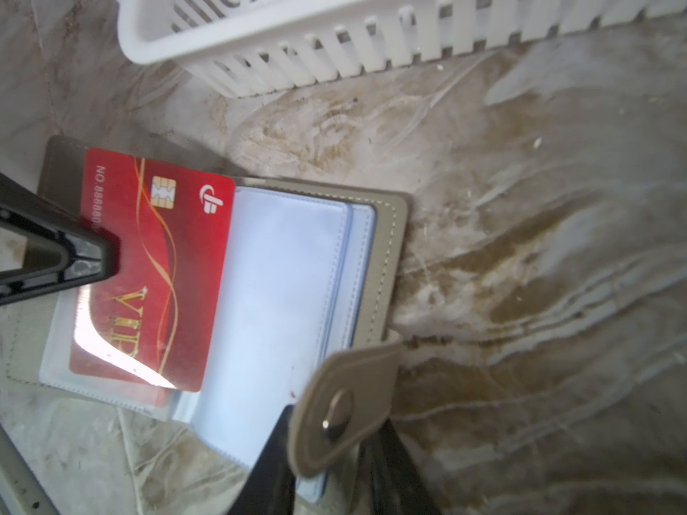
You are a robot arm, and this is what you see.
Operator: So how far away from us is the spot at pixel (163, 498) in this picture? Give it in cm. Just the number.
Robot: 12.7
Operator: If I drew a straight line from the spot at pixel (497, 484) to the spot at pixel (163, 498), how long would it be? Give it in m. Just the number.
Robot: 0.138
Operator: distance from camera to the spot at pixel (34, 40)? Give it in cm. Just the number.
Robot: 21.0
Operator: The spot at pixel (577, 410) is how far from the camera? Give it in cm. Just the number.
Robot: 8.0
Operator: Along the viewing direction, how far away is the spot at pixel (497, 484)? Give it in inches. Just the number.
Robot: 3.3
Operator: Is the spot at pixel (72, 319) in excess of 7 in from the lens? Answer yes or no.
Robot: No
